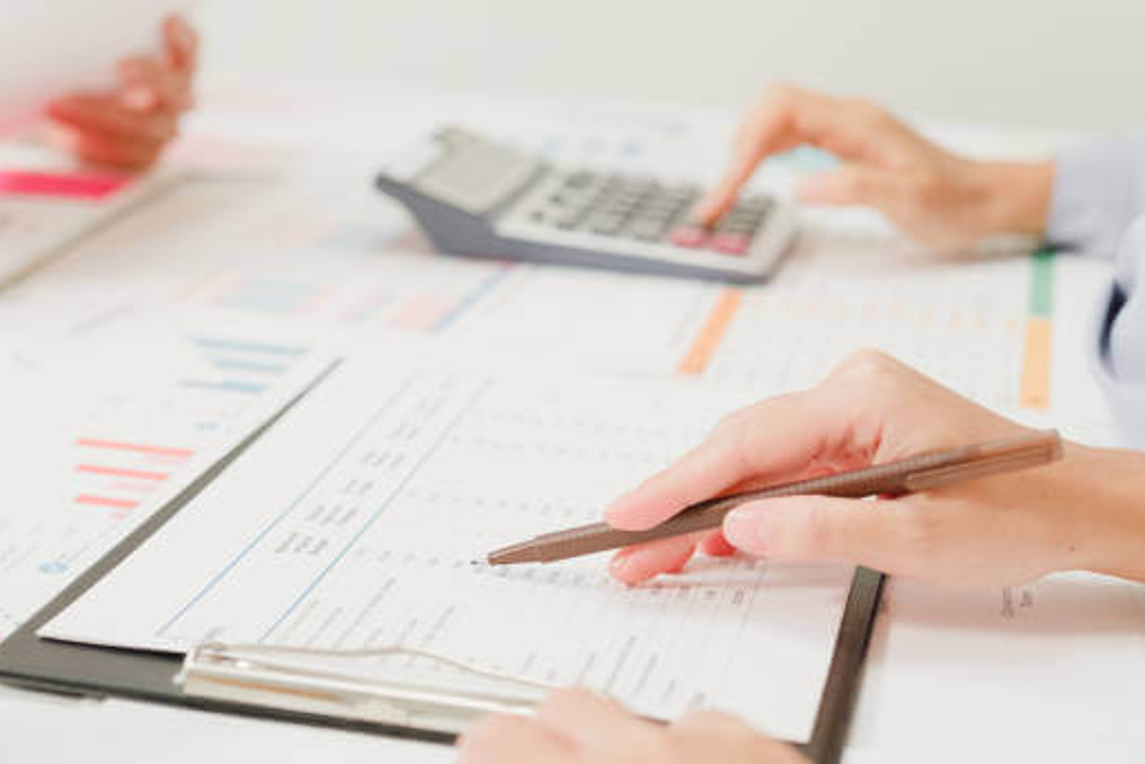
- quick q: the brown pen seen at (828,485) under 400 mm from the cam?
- No
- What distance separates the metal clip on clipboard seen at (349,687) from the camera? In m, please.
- Approx. 0.609 m
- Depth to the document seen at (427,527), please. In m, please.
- Approx. 0.686 m
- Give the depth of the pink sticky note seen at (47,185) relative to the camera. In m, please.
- Approx. 1.000 m
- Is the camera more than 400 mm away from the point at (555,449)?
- Yes
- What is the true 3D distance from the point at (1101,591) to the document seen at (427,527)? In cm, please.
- Approx. 19.3 cm
